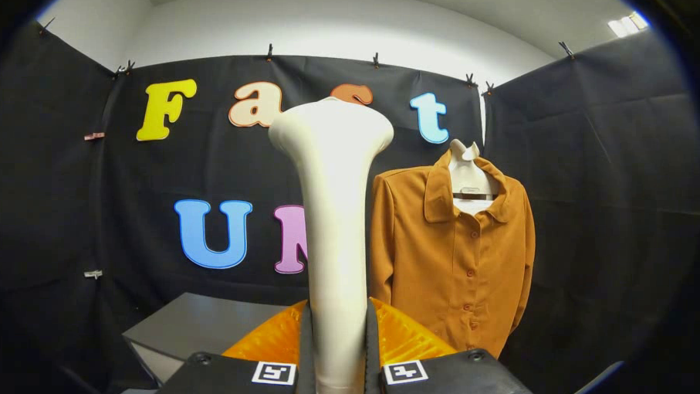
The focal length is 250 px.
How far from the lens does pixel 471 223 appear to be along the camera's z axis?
1.622 ft

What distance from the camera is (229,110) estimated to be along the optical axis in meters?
0.903

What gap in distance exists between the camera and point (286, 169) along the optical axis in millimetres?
969

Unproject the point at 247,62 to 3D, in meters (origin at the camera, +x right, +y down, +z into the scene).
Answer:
(-0.463, -0.700, 0.930)

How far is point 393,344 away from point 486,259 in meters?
0.513

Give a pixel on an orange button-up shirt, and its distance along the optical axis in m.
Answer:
[456, 251], 0.495 m

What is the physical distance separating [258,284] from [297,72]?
41.95 inches

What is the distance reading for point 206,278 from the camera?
0.846m

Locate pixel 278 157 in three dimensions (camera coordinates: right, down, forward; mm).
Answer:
(-283, -176, 960)

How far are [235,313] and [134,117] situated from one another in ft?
3.315

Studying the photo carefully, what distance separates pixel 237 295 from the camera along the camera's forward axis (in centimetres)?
88.4

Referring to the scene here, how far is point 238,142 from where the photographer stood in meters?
0.914

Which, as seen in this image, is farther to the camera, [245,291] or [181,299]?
[245,291]

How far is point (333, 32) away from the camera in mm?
1111

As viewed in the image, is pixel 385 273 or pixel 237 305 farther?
pixel 237 305

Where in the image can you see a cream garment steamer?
[333, 212]

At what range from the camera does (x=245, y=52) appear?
970 millimetres

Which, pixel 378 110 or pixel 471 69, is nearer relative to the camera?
pixel 378 110

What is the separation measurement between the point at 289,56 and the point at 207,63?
397 mm
